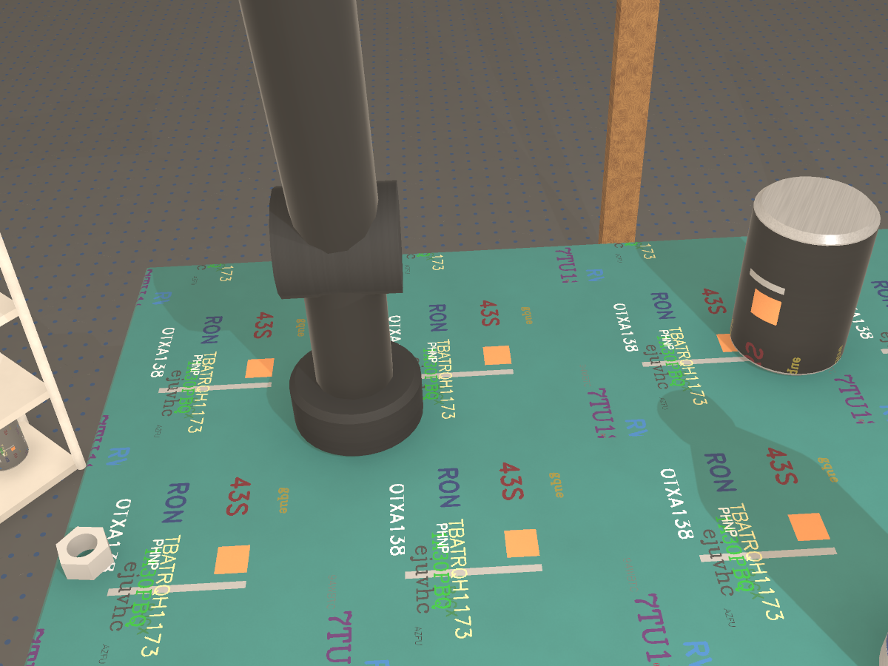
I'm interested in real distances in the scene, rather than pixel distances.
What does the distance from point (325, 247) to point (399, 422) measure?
0.435ft

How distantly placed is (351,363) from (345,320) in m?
0.03

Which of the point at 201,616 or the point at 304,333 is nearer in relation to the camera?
the point at 201,616

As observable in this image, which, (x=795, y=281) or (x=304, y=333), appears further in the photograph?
(x=304, y=333)

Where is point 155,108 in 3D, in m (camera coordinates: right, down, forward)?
(-0.769, -0.598, 2.712)

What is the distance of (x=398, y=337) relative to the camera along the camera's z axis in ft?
2.32

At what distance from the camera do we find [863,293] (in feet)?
2.39

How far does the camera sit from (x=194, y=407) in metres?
0.66

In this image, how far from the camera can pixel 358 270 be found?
0.54 m

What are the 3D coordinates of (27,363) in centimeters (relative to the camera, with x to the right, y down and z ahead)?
(-78.4, 5.8, 191.6)

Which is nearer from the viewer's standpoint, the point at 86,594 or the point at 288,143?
the point at 288,143

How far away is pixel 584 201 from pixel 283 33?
6.321ft

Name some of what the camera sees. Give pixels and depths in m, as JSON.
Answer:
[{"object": "can", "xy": [802, 274], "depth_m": 0.610}]

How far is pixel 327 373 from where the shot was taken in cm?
60.2

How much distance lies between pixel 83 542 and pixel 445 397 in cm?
23.3

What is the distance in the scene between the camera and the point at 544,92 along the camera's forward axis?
271.2 cm

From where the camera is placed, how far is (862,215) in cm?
60.9

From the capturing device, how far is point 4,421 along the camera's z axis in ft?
5.07
